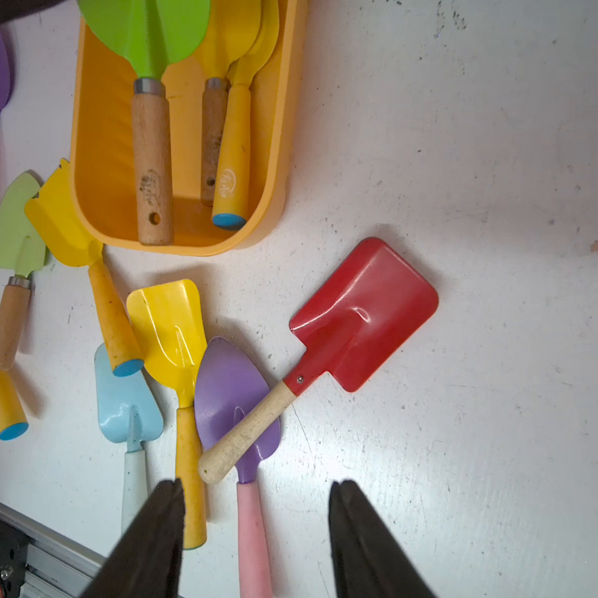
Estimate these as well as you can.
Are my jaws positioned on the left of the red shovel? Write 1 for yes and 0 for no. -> 1
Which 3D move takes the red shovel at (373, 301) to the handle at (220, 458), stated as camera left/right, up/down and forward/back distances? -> 109 mm left, 108 mm down and 13 mm forward.
